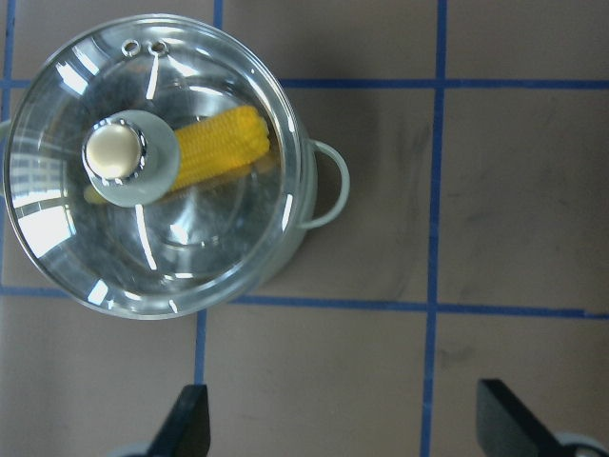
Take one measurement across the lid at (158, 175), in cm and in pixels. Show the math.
Physical span ≈ 24.5 cm
Edge pixels: (55, 52), (253, 288)
Span in the image = sqrt((253 - 55)^2 + (288 - 52)^2) = 308 px
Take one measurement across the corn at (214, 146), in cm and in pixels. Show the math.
Physical span ≈ 5.0 cm
Edge pixels: (207, 120), (223, 174)
Span in the image = sqrt((223 - 207)^2 + (174 - 120)^2) = 56 px
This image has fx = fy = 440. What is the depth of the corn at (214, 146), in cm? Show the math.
Depth = focal length * physical span / span in the image = 440 * 5.0 / 56 = 39.3 cm
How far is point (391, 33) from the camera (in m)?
0.461
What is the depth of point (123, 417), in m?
0.479
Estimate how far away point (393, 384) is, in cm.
45.5
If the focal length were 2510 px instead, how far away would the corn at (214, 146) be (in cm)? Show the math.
Depth = focal length * physical span / span in the image = 2510 * 5.0 / 56 = 224.1 cm
